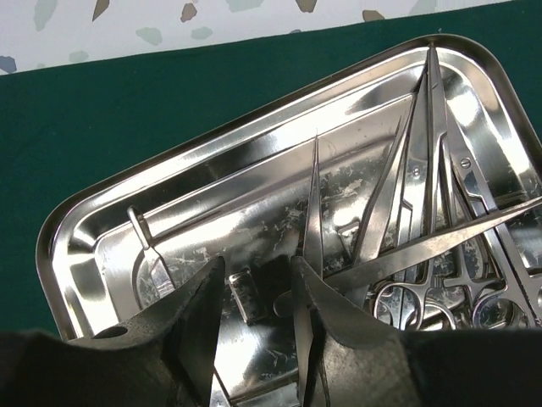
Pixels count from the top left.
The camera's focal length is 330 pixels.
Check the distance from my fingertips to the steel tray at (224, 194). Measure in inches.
1.6 inches.
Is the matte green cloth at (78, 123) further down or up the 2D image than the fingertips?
Up.
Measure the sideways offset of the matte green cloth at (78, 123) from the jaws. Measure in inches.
4.0 inches to the left.
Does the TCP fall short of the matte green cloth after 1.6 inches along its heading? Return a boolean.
True
